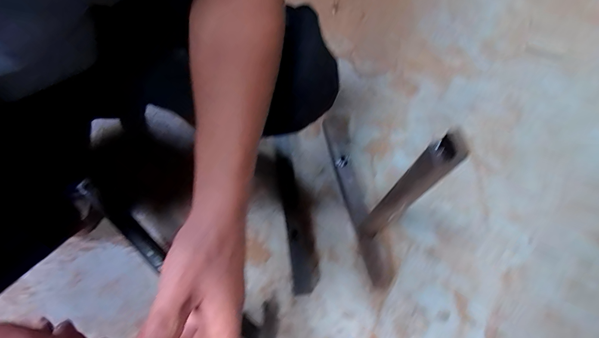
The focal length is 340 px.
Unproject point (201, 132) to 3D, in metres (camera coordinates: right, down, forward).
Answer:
(-0.086, -0.032, 0.296)

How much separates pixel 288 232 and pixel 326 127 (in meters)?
0.222

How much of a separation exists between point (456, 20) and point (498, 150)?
1.166 ft

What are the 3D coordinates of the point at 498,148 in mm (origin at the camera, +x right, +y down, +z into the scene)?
(397, -40, 675)

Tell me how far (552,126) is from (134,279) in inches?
33.67

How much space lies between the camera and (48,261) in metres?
0.565

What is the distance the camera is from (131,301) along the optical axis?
22.14 inches

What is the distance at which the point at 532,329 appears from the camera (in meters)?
0.553

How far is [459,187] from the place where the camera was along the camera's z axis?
62.0 centimetres

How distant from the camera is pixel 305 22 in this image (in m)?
0.370

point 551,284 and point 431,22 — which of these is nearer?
point 551,284

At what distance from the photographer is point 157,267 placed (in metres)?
0.540

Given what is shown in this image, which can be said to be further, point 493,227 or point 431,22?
point 431,22

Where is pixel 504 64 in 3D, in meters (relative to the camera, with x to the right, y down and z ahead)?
(0.462, -0.234, 0.762)

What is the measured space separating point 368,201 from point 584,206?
407 millimetres

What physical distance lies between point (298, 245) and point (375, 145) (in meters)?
0.242

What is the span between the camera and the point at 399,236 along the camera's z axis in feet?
1.980

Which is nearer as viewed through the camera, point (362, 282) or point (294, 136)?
point (362, 282)

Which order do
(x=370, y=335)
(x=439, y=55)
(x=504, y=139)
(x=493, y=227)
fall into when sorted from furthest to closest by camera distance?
(x=439, y=55) > (x=504, y=139) > (x=493, y=227) > (x=370, y=335)

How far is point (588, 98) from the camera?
70.8cm

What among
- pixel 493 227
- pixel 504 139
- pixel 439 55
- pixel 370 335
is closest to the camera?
pixel 370 335

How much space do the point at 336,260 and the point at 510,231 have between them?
12.54 inches

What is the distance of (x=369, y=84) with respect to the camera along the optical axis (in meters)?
0.742
